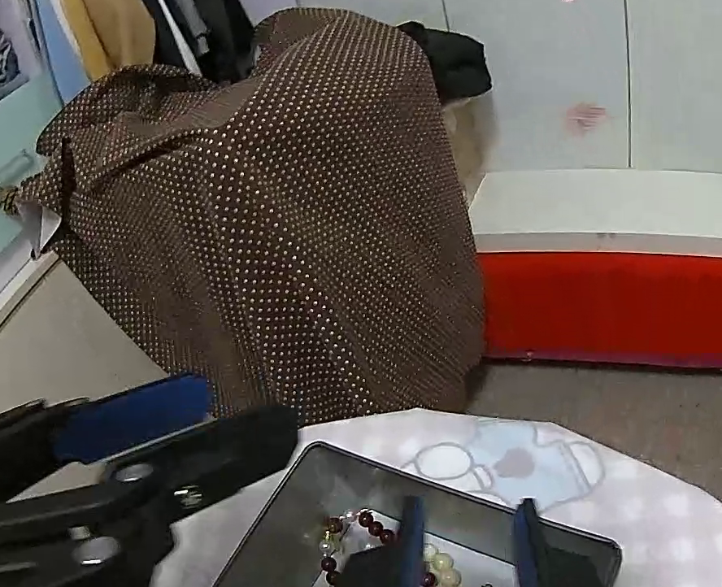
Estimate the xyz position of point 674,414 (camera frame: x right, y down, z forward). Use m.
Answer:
(0.682, 0.248, 0.923)

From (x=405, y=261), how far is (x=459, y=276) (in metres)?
0.184

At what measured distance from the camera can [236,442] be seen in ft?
0.376

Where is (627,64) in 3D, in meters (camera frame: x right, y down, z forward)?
(0.542, -0.536, 0.916)

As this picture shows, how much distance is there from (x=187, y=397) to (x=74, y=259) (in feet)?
2.490

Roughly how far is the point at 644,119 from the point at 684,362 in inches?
22.40

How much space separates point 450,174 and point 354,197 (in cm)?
26.9

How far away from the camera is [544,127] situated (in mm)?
1101

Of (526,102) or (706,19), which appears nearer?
(706,19)

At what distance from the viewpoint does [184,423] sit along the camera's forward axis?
0.539 feet

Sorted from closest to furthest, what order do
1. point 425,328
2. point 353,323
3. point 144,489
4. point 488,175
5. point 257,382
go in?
point 144,489
point 353,323
point 257,382
point 425,328
point 488,175

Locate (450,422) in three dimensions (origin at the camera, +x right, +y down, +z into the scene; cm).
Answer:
(5.2, 7.5, 28.4)

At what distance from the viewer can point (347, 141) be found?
0.656 m

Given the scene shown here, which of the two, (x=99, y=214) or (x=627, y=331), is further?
(x=627, y=331)

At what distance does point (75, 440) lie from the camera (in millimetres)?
137

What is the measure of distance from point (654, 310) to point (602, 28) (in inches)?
24.76

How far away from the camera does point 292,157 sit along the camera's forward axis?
23.22 inches

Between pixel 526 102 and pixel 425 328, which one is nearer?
pixel 425 328

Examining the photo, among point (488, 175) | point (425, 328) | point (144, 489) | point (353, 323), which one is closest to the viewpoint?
point (144, 489)

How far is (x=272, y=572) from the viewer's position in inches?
7.92

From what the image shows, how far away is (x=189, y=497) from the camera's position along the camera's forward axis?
0.099 meters

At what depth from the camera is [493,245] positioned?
1.005 metres

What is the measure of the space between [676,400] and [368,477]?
40.41 inches
